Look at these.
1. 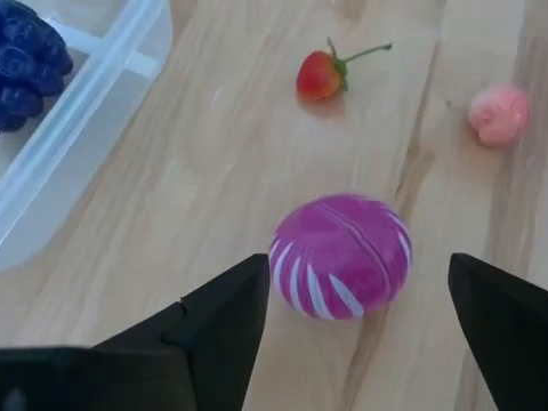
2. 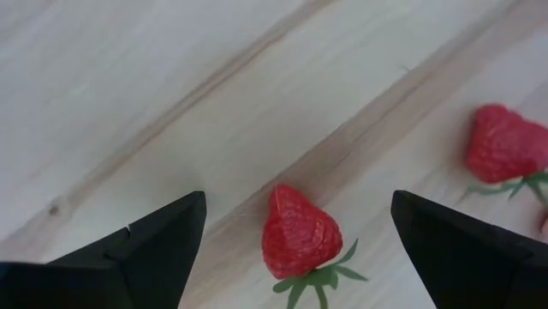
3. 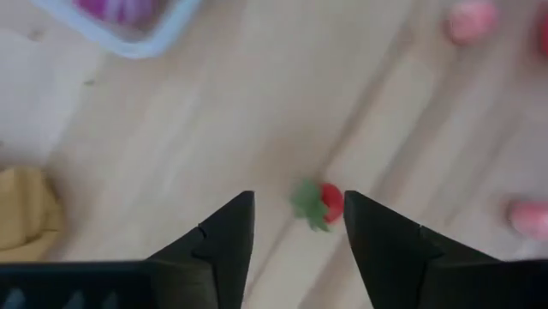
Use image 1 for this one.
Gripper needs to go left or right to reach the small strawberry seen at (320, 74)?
left

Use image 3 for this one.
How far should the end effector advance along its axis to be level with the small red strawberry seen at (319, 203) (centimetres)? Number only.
10

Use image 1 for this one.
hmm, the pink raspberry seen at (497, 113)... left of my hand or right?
right

